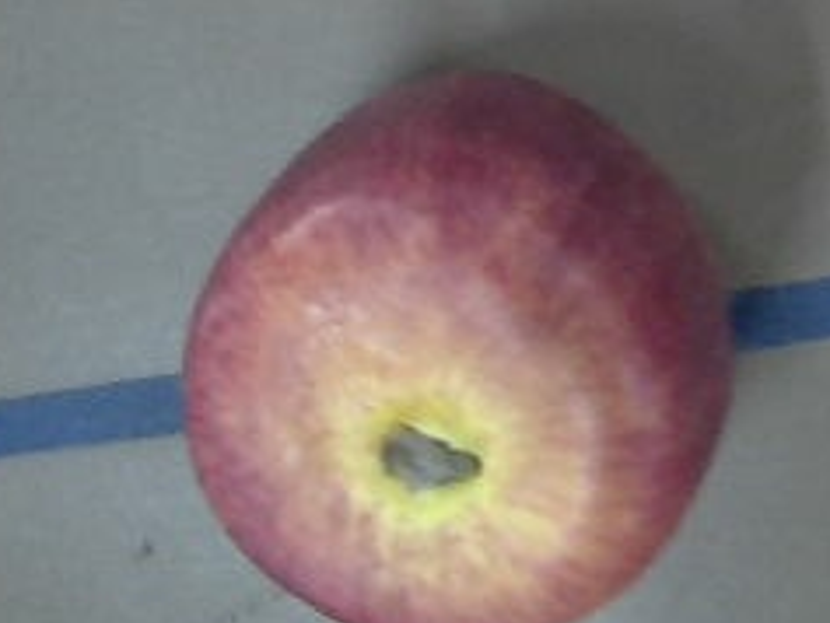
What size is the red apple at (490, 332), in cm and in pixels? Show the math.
Real span: about 7.4 cm
Endpoints: (295, 594), (633, 143)
Apparent span = sqrt((633 - 295)^2 + (594 - 143)^2) = 564 px
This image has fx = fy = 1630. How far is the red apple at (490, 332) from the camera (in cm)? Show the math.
Distance = focal length * real span / apparent span = 1630 * 7.4 / 564 = 21.4 cm
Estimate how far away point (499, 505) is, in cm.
20.2
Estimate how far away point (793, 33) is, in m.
0.256
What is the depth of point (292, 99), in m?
0.262
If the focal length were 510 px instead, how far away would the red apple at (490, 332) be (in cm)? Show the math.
Distance = focal length * real span / apparent span = 510 * 7.4 / 564 = 6.7 cm
